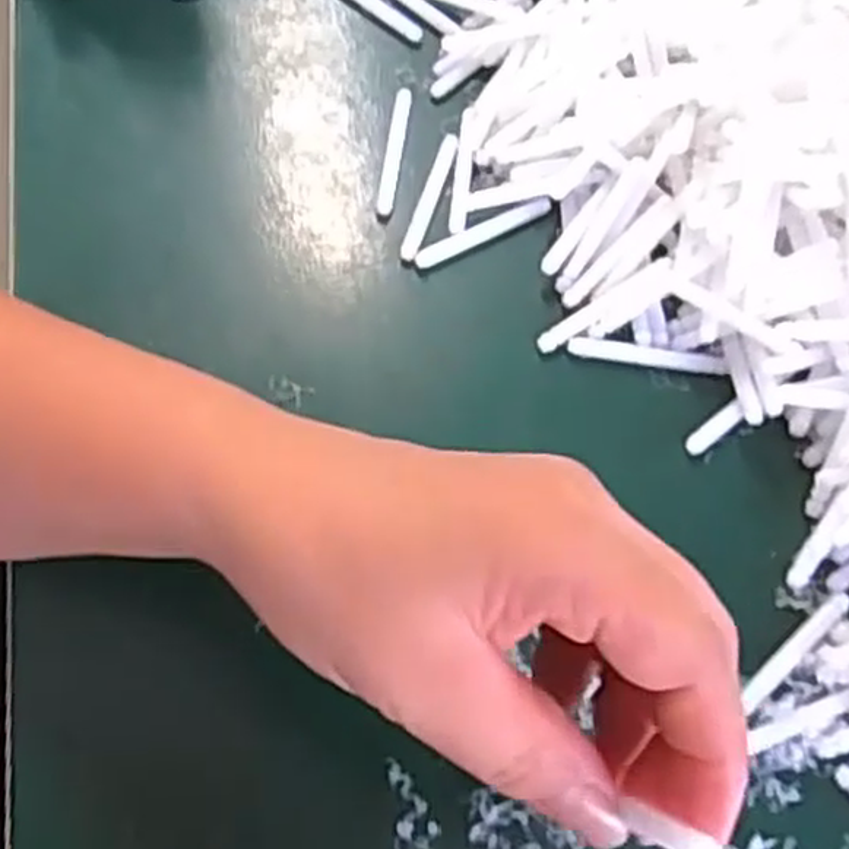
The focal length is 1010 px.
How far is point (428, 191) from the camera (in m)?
0.39
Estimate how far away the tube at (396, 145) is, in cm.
40.9
